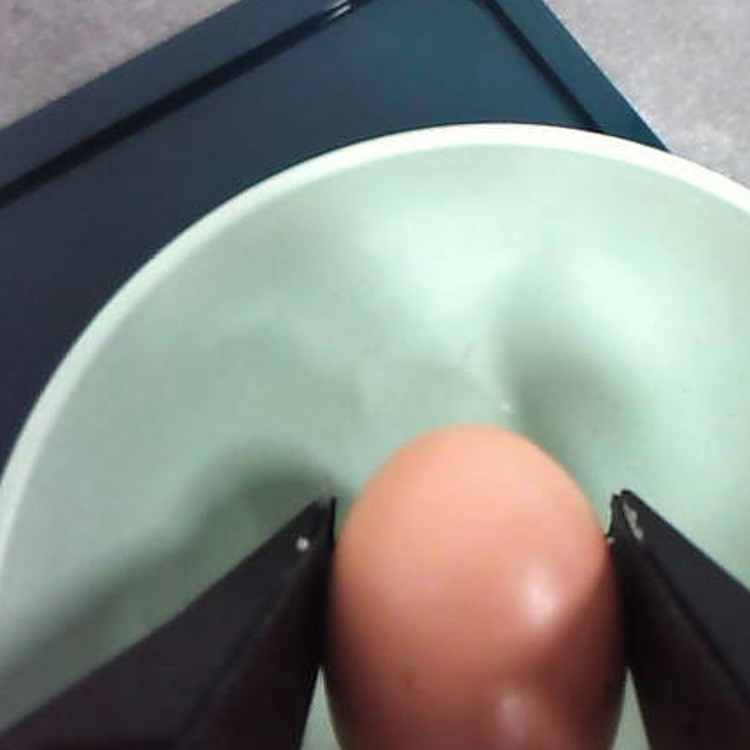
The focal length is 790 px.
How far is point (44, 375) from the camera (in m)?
0.160
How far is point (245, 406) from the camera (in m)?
0.131
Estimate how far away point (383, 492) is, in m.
0.112
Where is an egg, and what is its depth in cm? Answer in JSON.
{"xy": [476, 619], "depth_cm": 9.8}
